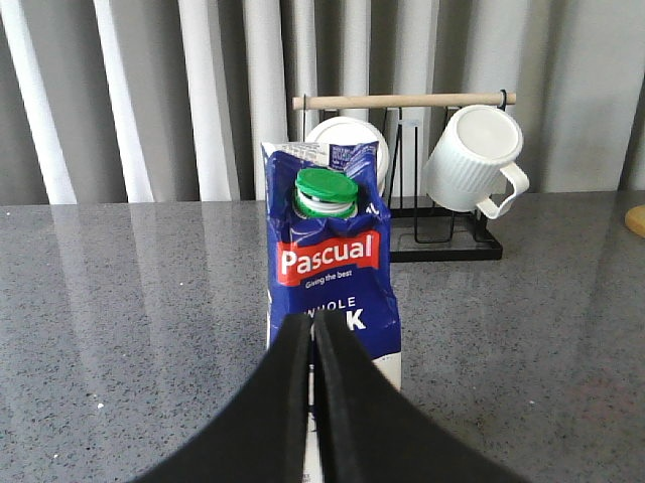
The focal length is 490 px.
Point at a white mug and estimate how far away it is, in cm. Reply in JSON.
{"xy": [478, 148], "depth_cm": 49.4}
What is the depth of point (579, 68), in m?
0.687
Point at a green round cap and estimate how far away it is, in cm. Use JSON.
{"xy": [320, 183], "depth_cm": 23.2}
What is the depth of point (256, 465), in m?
0.061
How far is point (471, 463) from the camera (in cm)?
6.1
